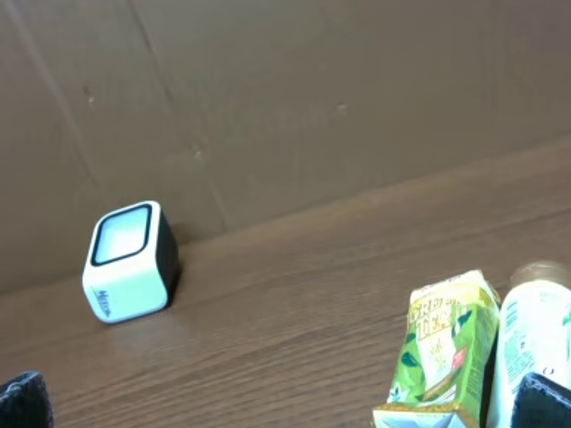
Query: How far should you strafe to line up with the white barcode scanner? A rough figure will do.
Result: left: 16 cm
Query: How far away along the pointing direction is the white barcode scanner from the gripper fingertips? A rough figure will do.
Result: roughly 37 cm
